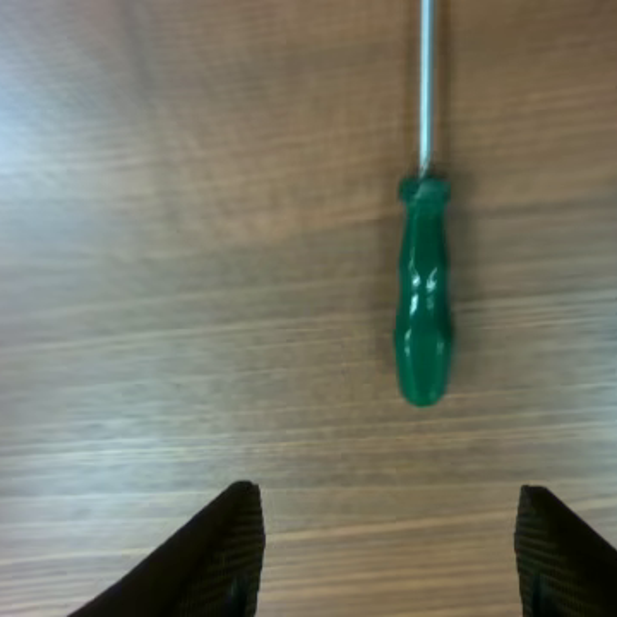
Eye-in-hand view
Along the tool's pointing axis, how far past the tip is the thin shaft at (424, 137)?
Approx. 9.5 centimetres
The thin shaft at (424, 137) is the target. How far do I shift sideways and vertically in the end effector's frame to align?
Right: 0.9 centimetres and up: 4.9 centimetres
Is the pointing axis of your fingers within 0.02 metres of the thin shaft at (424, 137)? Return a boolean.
False
